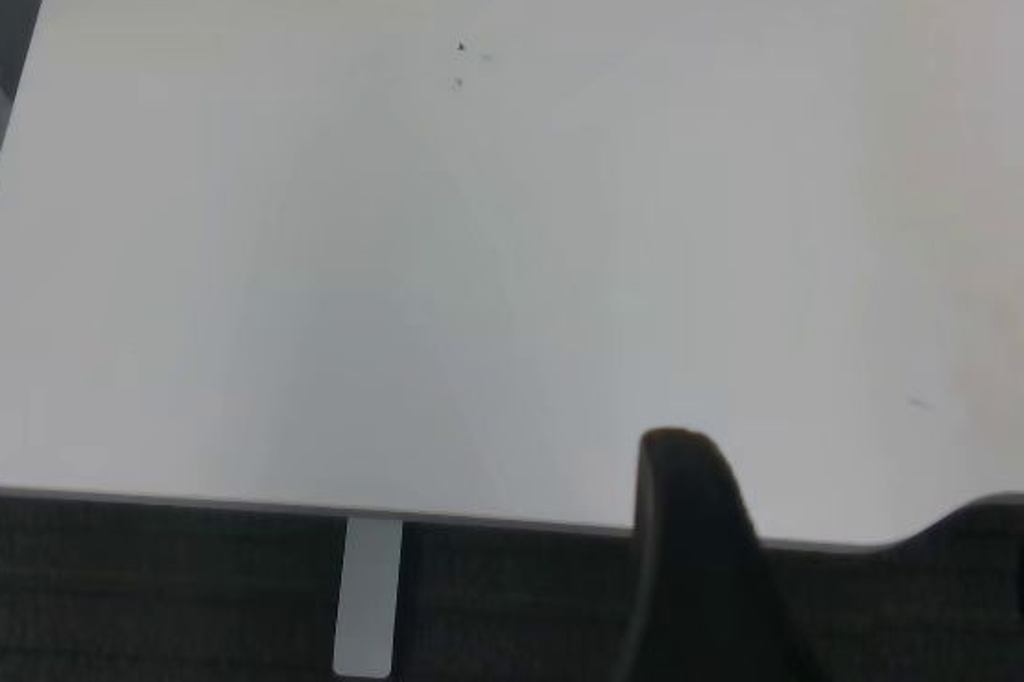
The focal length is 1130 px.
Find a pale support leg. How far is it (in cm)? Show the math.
Location: (366, 618)
Edges: (340, 596), (395, 600)
Size in pixels = sqrt((395 - 340)^2 + (600 - 596)^2) = 55 px
Real size: about 6.5 cm
Depth = focal length * real size / size in pixels = 1130 * 6.5 / 55 = 133.5 cm
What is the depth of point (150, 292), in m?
0.523
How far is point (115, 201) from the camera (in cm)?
54.5
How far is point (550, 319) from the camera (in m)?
0.510
